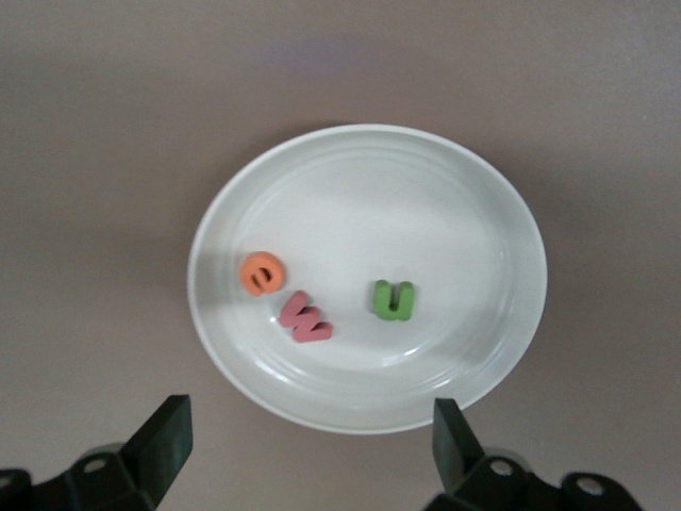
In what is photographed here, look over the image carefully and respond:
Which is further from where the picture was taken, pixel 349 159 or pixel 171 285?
pixel 171 285

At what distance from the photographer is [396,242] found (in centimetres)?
23.8

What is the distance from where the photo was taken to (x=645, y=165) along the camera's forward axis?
22.1 cm

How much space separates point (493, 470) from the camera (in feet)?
0.338

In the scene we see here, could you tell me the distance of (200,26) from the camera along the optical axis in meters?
0.197

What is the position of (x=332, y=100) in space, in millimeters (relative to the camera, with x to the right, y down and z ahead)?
(-5, -80, 210)

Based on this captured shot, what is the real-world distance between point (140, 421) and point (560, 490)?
0.989ft

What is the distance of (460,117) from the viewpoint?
21.2 centimetres

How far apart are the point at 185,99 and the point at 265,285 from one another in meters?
0.109

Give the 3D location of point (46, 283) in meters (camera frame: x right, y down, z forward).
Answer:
(-0.189, 0.017, 0.260)

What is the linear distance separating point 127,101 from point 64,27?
0.135ft

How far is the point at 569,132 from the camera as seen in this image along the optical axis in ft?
0.703

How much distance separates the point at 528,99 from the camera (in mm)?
208

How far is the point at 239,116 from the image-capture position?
0.214 metres

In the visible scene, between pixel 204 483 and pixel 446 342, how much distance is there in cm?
23.6

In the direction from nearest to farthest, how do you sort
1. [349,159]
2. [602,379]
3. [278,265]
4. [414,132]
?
1. [414,132]
2. [349,159]
3. [278,265]
4. [602,379]

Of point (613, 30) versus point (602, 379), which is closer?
point (613, 30)

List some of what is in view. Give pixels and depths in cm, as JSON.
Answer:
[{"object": "beige plate", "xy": [367, 181], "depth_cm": 22.2}]
